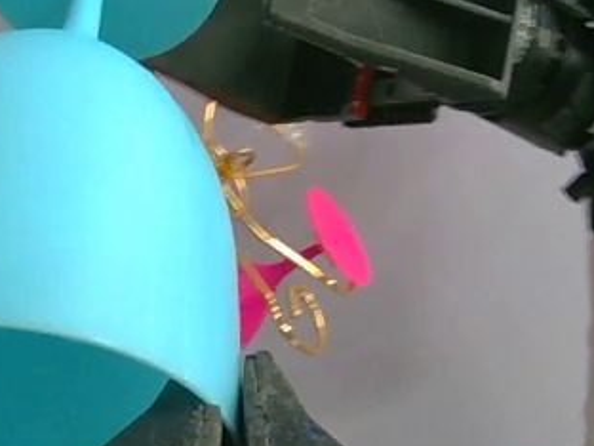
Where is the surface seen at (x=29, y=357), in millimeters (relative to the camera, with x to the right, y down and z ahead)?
(-35, 18, 106)

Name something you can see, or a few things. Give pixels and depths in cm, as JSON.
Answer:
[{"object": "bowl", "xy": [4, 275], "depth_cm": 9.8}]

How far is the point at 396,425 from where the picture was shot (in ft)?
2.691

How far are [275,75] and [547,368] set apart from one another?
531 millimetres

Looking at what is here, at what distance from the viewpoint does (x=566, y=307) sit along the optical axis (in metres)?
0.752

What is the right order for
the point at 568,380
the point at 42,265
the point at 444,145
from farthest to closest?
the point at 568,380, the point at 444,145, the point at 42,265

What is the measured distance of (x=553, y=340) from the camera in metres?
0.763

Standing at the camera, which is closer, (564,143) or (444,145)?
(564,143)

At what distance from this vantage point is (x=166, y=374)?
0.110m

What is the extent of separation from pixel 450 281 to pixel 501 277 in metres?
0.045

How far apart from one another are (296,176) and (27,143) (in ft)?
2.099

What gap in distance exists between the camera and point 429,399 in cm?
80.4

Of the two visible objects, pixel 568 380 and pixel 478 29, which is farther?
pixel 568 380

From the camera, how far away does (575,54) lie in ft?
1.155

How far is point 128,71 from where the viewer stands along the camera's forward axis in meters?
0.147

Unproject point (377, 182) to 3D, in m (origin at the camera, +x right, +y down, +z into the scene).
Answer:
(0.071, -0.036, 0.744)

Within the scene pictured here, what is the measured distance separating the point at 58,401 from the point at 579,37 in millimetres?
303

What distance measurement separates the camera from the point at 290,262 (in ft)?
1.872
